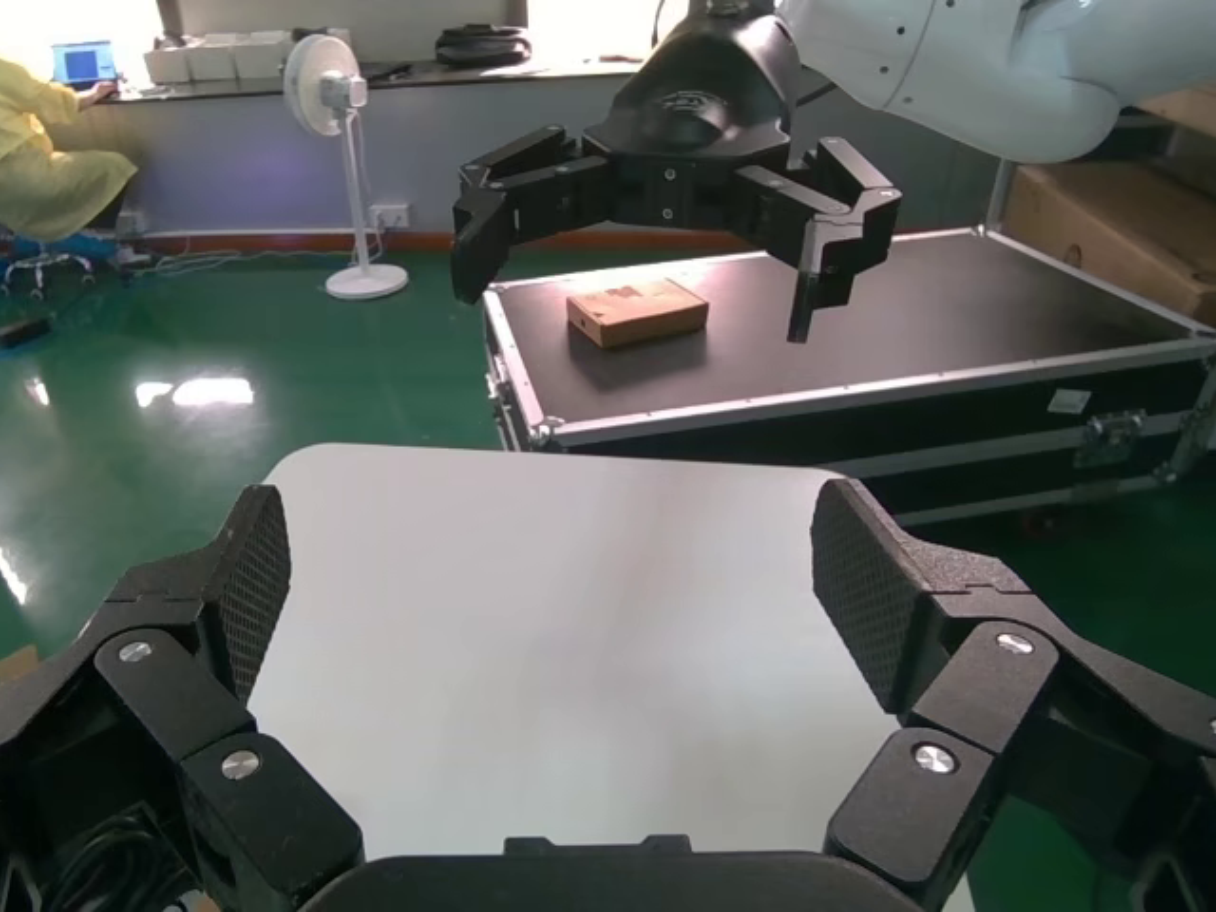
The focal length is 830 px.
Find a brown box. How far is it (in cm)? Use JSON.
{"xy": [643, 312], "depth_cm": 161.9}
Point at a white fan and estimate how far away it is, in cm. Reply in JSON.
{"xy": [323, 80], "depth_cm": 281.7}
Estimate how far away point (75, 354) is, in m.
2.992
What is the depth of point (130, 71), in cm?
343.9
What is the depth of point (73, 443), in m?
2.497
